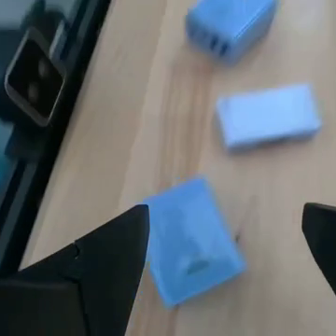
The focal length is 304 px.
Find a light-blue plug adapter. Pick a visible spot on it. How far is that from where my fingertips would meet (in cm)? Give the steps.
Where the fingertips would meet: pixel (230, 217), depth ≈ 10.9 cm
Light-blue plug adapter: pixel (188, 242), depth ≈ 15.6 cm
Ahead = object depth − fingertip depth = 15.6 − 10.9 = 4.7 cm
Right of the fingertips ≈ -1.7 cm
Down from the fingertips ≈ 2.1 cm
Total distance = √(ahead² + right² + down²) = √(4.7² + (-1.7)² + 2.1²) = 5.4 cm
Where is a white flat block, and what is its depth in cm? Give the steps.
Pixel: (268, 116)
Edge pixels: (218, 127), (317, 108)
Size in pixels = √((317 − 218)² + (127 − 108)²) = 101 px
Actual size ≈ 6.6 cm
Distance = focal length × actual size ÷ size in pixels = 304 × 6.6 ÷ 101 = 19.9 cm
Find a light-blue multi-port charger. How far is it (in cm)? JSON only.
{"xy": [230, 23], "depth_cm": 21.0}
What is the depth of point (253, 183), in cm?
19.5
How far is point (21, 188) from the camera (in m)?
0.192
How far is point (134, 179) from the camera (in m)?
0.198
